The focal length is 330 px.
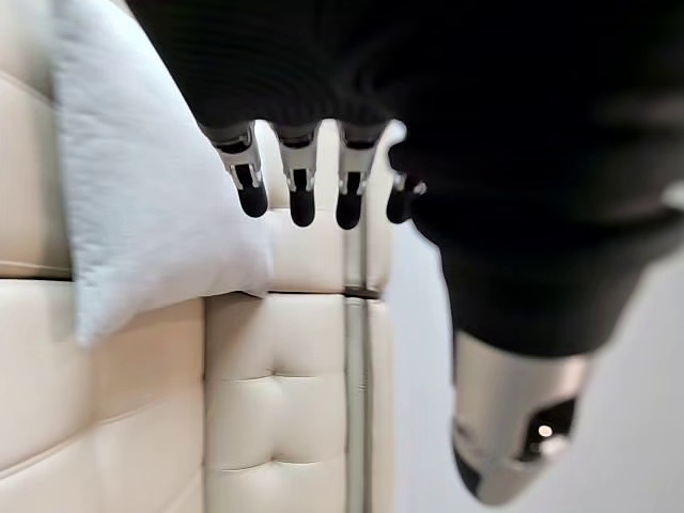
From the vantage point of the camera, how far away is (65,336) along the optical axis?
43.8 centimetres

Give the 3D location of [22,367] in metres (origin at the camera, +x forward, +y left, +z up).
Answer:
(0.386, 0.379, -0.106)

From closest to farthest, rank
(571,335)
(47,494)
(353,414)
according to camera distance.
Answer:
(571,335) < (47,494) < (353,414)

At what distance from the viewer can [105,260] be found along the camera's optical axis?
37.4 centimetres

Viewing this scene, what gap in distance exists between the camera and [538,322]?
62mm

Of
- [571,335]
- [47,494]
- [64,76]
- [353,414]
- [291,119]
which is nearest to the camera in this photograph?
[571,335]

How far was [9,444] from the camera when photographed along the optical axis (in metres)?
0.368

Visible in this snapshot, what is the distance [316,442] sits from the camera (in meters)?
0.804

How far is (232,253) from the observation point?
0.534 metres

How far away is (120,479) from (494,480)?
632mm

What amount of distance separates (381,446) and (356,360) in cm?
22.0

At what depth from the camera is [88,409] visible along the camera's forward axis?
469 mm

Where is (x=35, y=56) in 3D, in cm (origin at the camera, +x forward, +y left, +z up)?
(39.2, 37.5, 26.4)

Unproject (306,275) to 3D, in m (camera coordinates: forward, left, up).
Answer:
(0.796, 0.102, 0.002)

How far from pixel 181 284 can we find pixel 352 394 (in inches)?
21.26

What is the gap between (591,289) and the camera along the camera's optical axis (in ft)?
0.193

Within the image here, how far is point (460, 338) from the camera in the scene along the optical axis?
0.249 ft

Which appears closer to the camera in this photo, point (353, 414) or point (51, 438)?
point (51, 438)

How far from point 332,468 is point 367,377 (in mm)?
231

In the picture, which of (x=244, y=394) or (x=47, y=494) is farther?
(x=244, y=394)

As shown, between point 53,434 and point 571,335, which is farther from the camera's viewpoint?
point 53,434

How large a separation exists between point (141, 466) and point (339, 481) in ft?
1.501

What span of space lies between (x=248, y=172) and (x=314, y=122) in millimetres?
72
